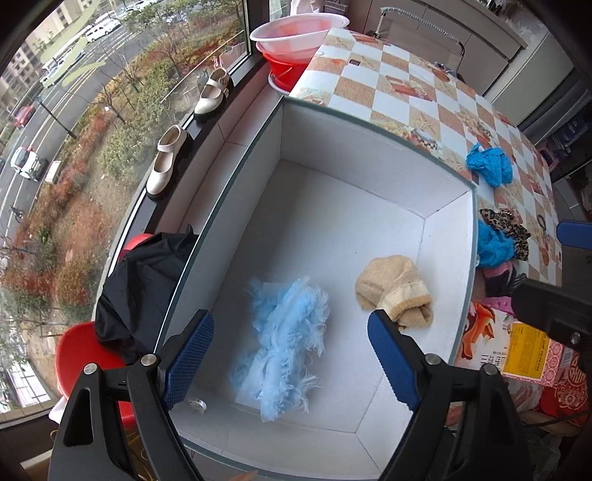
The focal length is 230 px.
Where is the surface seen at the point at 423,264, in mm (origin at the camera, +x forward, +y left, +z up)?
(230, -152, -13)

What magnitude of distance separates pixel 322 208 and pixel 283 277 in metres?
0.09

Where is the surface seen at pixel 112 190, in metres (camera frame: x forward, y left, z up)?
(1.193, 1.252, 0.438)

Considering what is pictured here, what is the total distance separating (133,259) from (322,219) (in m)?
0.39

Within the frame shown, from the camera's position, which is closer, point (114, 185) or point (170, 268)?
point (170, 268)

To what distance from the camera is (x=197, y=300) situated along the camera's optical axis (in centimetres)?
16.5

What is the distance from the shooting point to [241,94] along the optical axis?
81.3cm

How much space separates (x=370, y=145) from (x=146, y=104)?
6.506 ft

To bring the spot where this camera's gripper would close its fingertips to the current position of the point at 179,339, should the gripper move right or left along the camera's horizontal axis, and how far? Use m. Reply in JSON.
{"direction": "left", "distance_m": 0.045}

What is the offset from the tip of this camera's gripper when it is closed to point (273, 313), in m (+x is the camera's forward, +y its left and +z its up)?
(0.056, 0.014, -0.017)

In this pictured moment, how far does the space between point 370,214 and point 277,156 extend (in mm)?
125

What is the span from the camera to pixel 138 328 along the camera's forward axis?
35.9cm

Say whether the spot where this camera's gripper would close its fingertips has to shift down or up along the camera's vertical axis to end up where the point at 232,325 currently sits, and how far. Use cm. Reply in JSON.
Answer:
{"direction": "down", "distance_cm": 3.9}

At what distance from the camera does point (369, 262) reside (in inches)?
8.57

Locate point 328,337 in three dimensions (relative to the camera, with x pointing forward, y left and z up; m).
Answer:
(0.220, -0.039, -0.087)

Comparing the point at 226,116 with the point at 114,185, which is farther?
the point at 114,185

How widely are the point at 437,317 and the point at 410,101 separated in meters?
0.37

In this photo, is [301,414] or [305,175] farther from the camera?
[305,175]

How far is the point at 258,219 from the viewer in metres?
0.24

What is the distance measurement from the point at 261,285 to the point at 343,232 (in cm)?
10.7

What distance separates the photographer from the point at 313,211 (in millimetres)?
248

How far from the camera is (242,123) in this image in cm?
92.5

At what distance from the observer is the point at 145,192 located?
0.62 metres

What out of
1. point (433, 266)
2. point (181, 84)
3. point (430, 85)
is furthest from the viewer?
point (181, 84)

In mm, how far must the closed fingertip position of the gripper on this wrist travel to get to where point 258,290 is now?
77

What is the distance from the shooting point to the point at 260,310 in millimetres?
194

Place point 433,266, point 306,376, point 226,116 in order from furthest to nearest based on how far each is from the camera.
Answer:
point 226,116 > point 433,266 > point 306,376
